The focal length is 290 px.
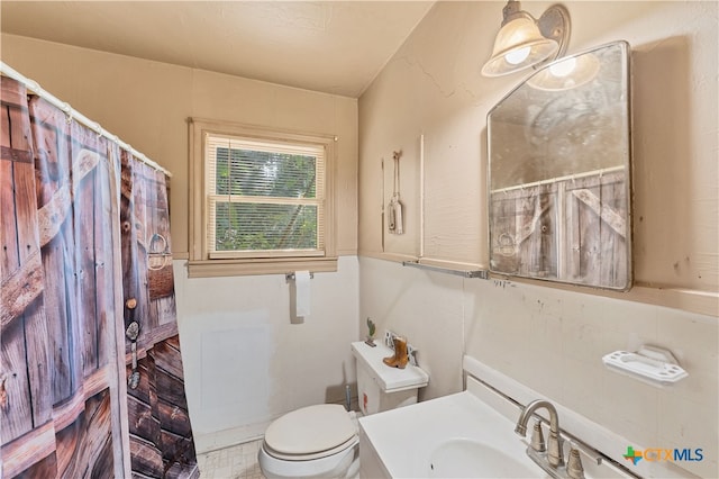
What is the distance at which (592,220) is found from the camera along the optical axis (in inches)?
28.4

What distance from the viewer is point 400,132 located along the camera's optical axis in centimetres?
168

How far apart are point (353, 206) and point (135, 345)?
5.06 ft

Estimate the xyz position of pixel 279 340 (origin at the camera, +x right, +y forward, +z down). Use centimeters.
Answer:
(-56, 207, 71)

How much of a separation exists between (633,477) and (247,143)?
2.29m

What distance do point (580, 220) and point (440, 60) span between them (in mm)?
981

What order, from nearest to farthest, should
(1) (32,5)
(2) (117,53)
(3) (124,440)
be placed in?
(3) (124,440), (1) (32,5), (2) (117,53)

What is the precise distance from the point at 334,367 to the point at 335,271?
714mm

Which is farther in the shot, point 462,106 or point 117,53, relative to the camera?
point 117,53

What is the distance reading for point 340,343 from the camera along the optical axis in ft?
7.30

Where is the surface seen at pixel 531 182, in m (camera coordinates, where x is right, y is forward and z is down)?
(0.52, 0.89, -0.17)

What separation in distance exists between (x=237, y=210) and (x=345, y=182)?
803 mm

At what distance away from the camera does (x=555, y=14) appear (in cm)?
84

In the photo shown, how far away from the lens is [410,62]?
1.58 meters

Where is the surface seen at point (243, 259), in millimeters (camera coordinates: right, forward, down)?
(-787, 1992, 133)

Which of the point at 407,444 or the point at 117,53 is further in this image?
the point at 117,53

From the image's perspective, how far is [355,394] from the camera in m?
2.23

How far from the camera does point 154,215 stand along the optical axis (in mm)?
1475

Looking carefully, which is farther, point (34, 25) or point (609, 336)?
point (34, 25)

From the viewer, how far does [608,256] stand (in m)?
0.68

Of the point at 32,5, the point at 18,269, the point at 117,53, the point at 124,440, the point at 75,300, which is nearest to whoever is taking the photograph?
the point at 18,269

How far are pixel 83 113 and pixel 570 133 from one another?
7.90 feet

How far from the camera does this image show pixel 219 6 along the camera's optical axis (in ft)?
4.55
